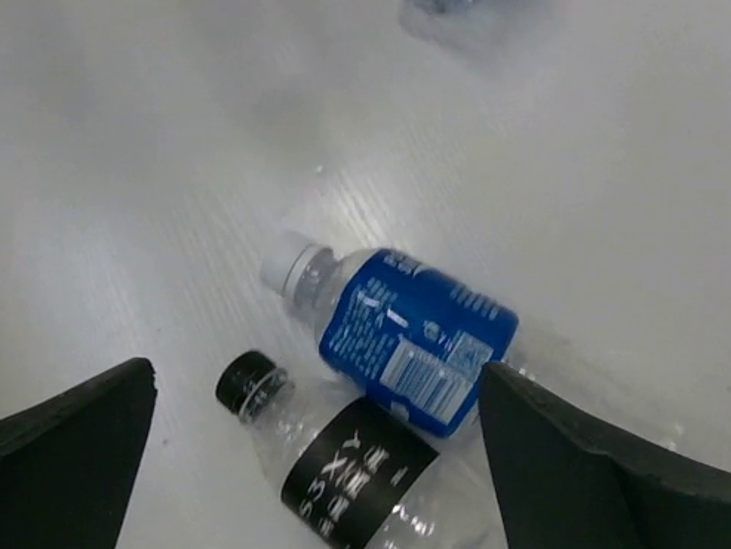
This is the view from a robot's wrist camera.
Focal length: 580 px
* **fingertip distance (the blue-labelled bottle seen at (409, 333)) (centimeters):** 9
